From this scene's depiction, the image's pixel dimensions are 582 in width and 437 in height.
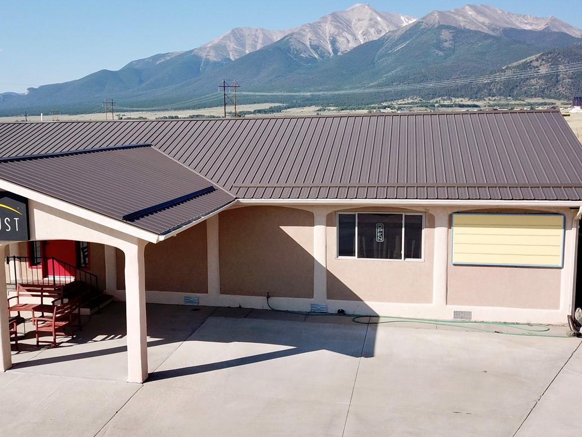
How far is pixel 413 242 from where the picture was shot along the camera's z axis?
1379cm

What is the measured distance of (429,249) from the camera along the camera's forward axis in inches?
540

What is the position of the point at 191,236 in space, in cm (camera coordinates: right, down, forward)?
(-231, 42, 1452)

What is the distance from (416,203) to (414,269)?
5.14 ft

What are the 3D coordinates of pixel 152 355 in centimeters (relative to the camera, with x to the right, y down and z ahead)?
(-255, 252, 1146)

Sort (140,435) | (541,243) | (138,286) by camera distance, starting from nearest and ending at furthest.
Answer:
1. (140,435)
2. (138,286)
3. (541,243)

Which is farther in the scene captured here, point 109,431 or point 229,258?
point 229,258

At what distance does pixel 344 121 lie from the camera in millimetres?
16980

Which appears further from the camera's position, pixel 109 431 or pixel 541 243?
pixel 541 243

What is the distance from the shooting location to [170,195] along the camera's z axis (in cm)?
1217

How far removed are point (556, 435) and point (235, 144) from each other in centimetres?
1026

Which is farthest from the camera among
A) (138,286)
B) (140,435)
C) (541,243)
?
(541,243)

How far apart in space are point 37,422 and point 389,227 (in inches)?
319

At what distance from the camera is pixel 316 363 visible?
36.8ft

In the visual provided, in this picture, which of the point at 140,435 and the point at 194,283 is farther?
the point at 194,283

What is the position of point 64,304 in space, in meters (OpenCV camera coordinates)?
(-4.44, 1.69, 12.10)

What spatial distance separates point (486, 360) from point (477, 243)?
284 centimetres

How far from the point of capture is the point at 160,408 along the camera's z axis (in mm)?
9258

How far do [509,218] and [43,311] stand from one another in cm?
957

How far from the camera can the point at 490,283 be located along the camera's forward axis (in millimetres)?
13645

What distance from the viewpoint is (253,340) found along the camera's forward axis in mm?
12398

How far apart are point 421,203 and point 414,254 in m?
1.33

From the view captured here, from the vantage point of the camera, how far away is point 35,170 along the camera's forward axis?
10819mm
